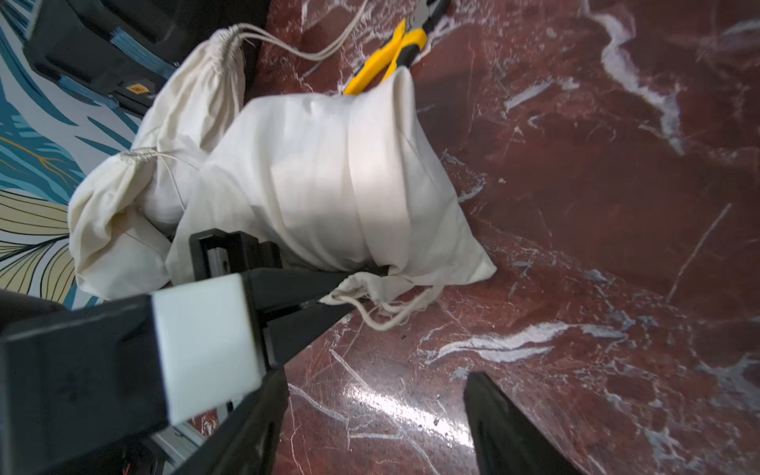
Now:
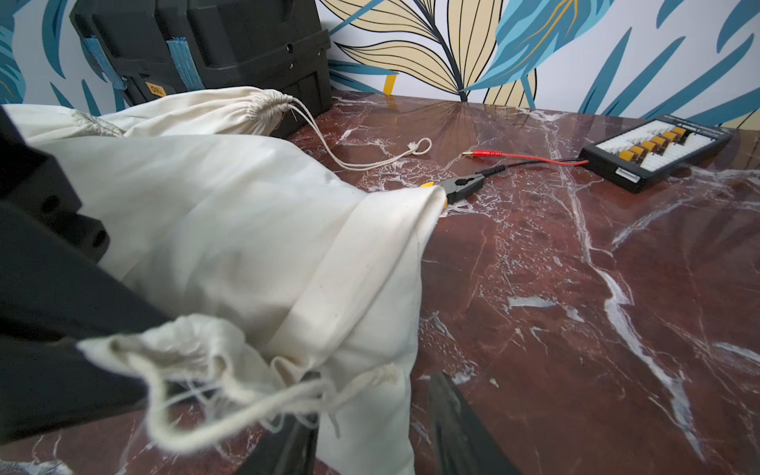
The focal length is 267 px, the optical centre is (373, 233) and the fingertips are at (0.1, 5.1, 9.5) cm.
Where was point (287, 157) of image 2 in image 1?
[269, 119]
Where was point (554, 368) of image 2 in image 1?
[551, 144]
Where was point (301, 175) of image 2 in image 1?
[288, 126]
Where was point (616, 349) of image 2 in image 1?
[611, 96]
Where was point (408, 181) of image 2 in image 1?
[382, 30]
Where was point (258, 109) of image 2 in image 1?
[221, 61]
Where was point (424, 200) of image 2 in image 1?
[391, 94]
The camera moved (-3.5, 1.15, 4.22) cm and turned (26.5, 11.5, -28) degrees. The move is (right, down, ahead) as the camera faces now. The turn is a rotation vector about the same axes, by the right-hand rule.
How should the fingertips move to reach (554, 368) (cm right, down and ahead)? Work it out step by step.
In image 1: (551, 144)
Lens distortion: small
With the camera's turn undone = (551, 144) rotated by (-26.5, -11.5, 28) degrees = (476, 343)
Disparity in x = 476 - 554 = -78 px
Pixels from centre = 476 - 373 = 103 px
Depth = (focal length * move right - pixels from centre * move ahead) / disparity = (267 * (-3.5) - 103 * 4.22) / (-78) = (-934.5 - 434.66) / (-78) = -1369.16 / (-78) = 17.6 cm
Right of the camera: about 12.0 cm
Down from the camera: about 8.3 cm
Offset = (right, down, depth) - fingertips = (12.0, 8.3, 17.6) - (0.1, 5.1, 9.5) = (11.9, 3.2, 8.1) cm
Is that point where the fingertips would close? no
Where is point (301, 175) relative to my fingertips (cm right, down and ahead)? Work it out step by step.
In image 1: (288, 126)
Lens distortion: small, but non-square pixels can throw off triangulation
Estimated depth: about 17.4 cm
Right of the camera: about -4.7 cm
Down from the camera: about -3.5 cm
Offset = (right, down, depth) - fingertips = (-4.7, -3.5, 17.4) - (0.1, 5.1, 9.5) = (-4.8, -8.6, 7.9) cm
Is that point where the fingertips would close? no
